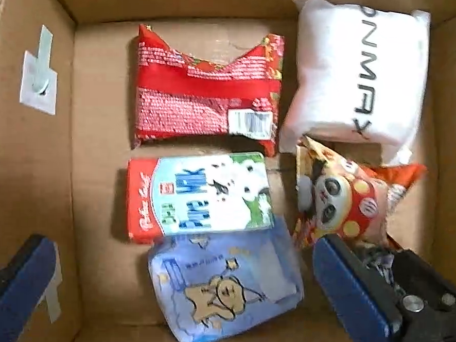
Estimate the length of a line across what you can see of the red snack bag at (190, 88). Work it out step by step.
True size: about 9.5 cm
Edge pixels: (135, 85), (279, 95)
Apparent size = sqrt((279 - 135)^2 + (95 - 85)^2) = 144 px
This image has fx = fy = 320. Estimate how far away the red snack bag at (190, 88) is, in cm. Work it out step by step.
Distance = focal length * true size / apparent size = 320 * 9.5 / 144 = 21.1 cm
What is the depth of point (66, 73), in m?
0.218
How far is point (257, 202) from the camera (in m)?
0.185
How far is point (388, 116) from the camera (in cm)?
17.4
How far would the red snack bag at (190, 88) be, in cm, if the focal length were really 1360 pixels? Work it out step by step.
Distance = focal length * true size / apparent size = 1360 * 9.5 / 144 = 89.7 cm
